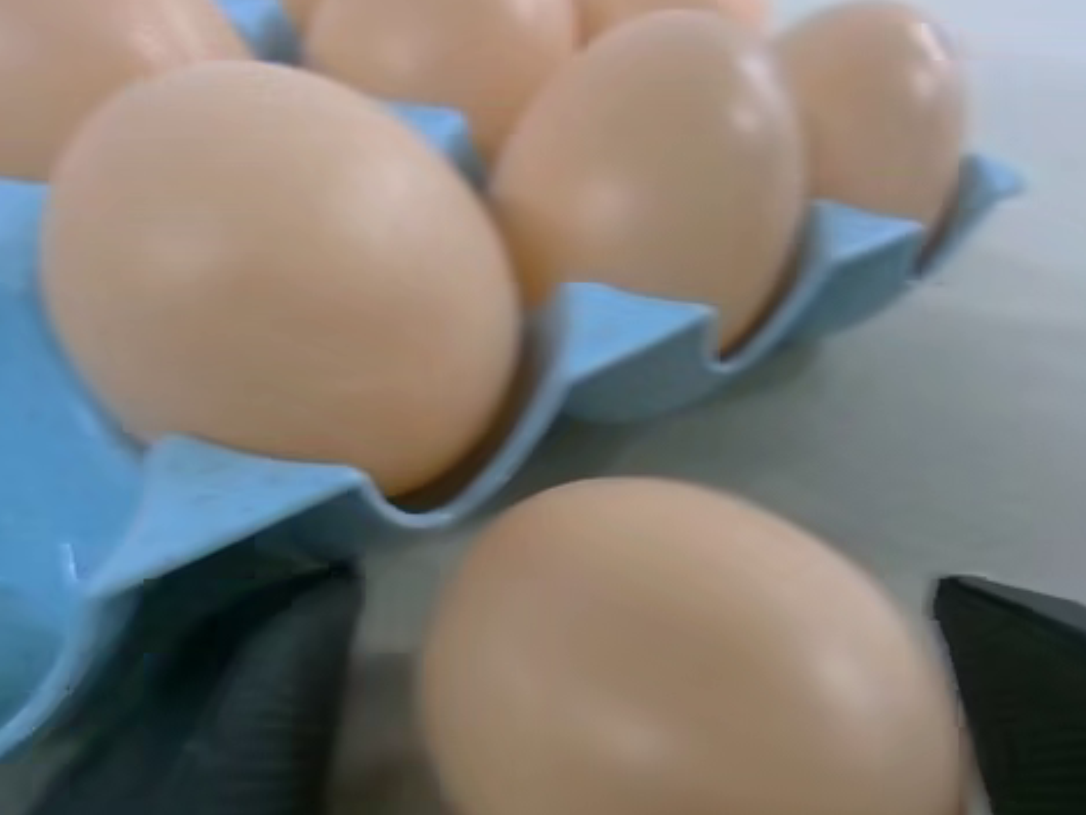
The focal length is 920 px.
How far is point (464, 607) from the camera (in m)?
0.086
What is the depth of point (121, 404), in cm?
8.9
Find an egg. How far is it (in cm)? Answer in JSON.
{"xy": [276, 281], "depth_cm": 8.4}
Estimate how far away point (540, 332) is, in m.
0.111
